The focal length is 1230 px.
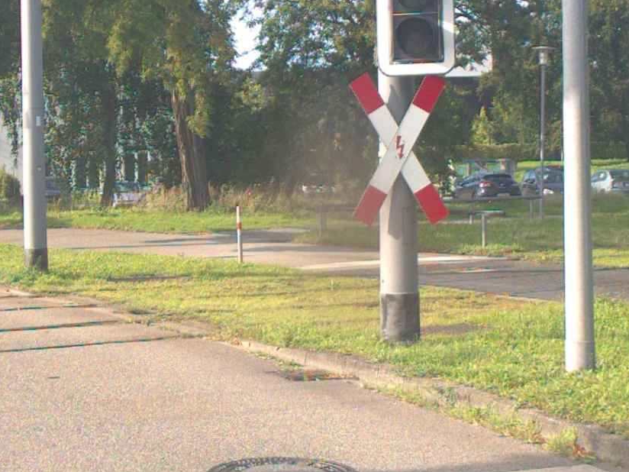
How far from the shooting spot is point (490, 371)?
8.85 m

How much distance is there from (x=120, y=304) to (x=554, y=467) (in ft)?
29.0

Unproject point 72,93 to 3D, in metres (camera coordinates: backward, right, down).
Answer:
(-37.73, -7.51, -4.20)

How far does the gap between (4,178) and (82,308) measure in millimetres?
49213

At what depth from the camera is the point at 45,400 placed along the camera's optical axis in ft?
27.9

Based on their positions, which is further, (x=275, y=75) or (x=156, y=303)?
(x=275, y=75)

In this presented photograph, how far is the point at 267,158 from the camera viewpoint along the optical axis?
41.7 metres

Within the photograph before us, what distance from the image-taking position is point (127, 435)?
24.1 feet

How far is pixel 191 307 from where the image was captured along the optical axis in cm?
1392

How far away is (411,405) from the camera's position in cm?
838

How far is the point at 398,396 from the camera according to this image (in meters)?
8.72

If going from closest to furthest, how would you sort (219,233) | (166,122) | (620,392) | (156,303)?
1. (620,392)
2. (156,303)
3. (219,233)
4. (166,122)

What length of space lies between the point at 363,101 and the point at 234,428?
3891mm

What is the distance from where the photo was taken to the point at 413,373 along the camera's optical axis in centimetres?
897

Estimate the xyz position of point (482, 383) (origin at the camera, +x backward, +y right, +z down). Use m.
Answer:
(-8.46, 1.11, 0.94)

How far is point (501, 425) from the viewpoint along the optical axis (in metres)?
7.68

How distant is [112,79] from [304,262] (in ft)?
67.0

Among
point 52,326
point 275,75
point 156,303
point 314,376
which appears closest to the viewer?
point 314,376

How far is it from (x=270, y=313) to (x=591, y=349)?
4900 millimetres

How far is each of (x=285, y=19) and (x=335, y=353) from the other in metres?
27.3

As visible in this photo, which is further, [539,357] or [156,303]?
[156,303]

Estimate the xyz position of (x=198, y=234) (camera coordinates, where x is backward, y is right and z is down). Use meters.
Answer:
(-27.41, -2.57, -0.01)

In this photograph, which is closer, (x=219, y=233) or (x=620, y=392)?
(x=620, y=392)
